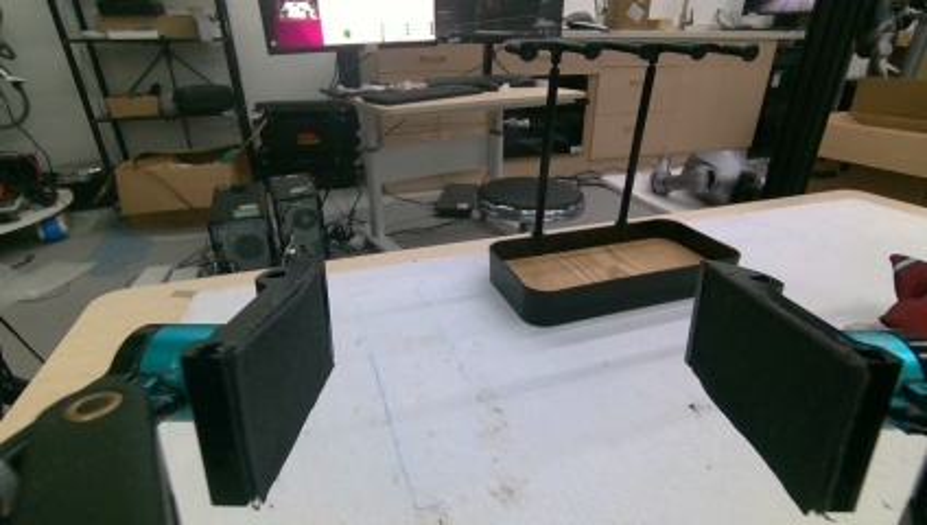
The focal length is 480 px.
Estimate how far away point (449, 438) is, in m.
0.261
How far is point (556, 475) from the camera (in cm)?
23.8
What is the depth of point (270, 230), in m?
1.476
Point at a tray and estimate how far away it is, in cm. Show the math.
Pixel: (604, 257)
Edges: (496, 287), (738, 252)
Size in the image = √((738 - 496)² + (287 - 252)²) = 245 px
Actual size ≈ 21.1 cm
Depth = focal length · actual size / size in the image = 480 · 21.1 / 245 = 41.3 cm
